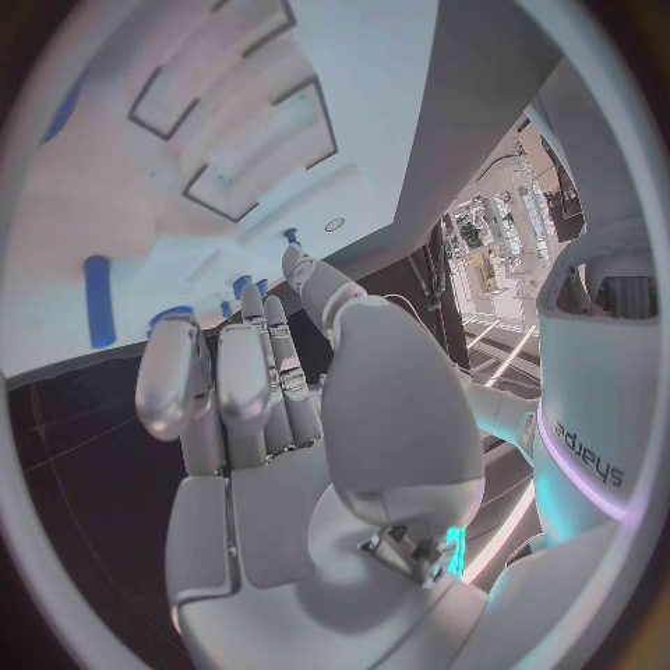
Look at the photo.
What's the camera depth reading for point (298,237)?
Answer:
about 0.183 meters
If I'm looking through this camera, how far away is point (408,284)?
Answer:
about 0.679 meters
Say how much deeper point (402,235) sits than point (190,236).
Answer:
about 0.247 meters
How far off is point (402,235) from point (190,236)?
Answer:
about 0.370 meters
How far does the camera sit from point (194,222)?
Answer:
about 0.098 meters
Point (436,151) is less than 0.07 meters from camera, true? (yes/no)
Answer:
no
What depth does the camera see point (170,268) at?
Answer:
about 0.122 meters
